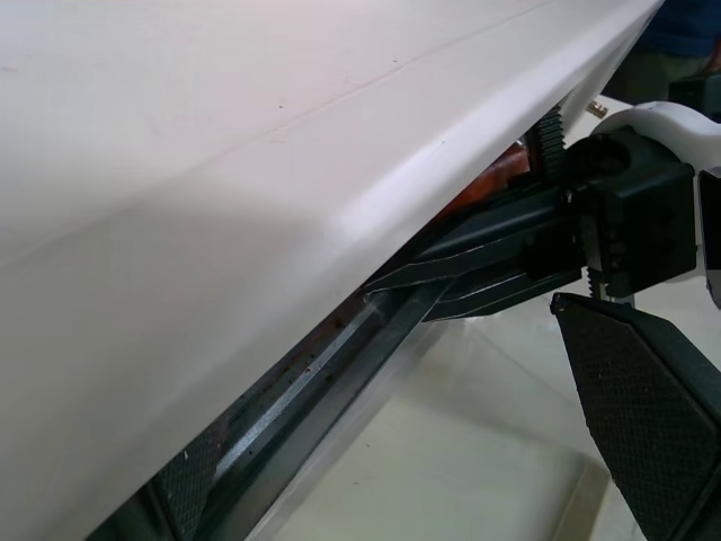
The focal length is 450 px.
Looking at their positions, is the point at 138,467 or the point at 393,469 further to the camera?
the point at 393,469

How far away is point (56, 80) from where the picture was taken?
0.209ft

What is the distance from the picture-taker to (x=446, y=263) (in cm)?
12.6

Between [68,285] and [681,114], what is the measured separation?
0.536ft

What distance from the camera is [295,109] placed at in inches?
2.74

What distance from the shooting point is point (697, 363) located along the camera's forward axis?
0.218ft

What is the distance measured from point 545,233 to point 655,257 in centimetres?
3.1

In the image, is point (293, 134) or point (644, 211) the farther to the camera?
point (644, 211)

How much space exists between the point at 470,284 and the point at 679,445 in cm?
7.7

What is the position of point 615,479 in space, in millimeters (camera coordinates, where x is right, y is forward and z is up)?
(46, 78, -37)

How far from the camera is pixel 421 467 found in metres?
0.22

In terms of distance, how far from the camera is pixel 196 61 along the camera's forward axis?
0.233ft

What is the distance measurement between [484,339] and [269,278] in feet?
0.77

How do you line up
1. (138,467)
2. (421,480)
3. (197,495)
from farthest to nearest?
(421,480) > (197,495) > (138,467)

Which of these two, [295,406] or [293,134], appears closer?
[293,134]

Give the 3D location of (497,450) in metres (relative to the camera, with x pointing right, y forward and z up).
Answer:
(0.071, 0.227, -0.092)

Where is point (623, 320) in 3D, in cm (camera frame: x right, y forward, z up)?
(4.7, 7.8, -0.8)

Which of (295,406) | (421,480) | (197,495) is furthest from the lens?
(421,480)

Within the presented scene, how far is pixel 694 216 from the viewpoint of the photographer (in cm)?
12.4

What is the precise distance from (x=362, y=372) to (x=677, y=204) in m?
0.10

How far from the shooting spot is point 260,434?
0.10 m

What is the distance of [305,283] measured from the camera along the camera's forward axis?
63mm

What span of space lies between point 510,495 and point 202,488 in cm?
18.3
